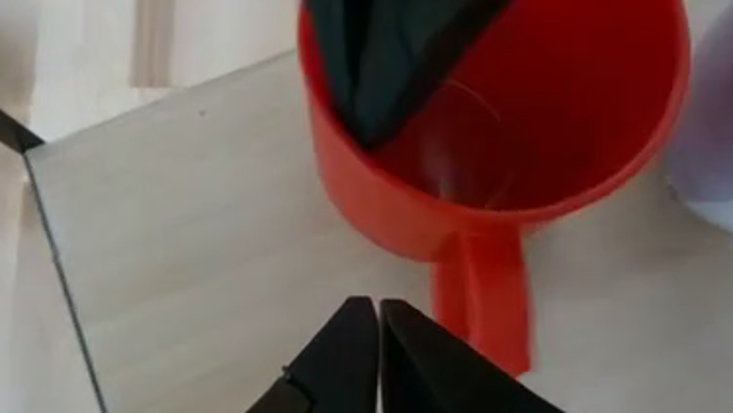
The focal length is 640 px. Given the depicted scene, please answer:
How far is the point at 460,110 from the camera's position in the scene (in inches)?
7.55

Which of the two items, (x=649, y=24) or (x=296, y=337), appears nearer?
(x=649, y=24)

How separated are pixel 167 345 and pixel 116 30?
0.512 feet

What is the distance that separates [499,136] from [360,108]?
0.07 meters

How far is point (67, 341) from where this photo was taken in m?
0.25

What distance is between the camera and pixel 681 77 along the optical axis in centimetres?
13.0

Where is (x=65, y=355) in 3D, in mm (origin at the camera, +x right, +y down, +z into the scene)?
(-124, 61, 250)

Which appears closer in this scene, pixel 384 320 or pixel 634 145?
pixel 384 320

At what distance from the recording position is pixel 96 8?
0.29 m

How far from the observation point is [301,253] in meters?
0.22

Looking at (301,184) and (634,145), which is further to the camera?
(301,184)

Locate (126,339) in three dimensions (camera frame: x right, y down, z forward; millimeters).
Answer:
(-82, 45, 209)

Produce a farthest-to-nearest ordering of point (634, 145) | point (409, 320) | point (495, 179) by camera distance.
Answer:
point (495, 179) → point (634, 145) → point (409, 320)

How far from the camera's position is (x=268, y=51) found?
0.28 m

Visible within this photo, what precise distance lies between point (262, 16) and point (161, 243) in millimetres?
126

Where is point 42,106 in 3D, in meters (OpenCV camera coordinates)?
(-0.146, -0.045, 0.274)

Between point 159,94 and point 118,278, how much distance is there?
99 mm

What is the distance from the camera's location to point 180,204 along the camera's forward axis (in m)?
0.22

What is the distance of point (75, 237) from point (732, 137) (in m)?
0.21

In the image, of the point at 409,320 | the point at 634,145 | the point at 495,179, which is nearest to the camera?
the point at 409,320

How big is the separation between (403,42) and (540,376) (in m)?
0.14

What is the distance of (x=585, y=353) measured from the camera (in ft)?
0.71

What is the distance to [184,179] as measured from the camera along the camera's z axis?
0.22 m
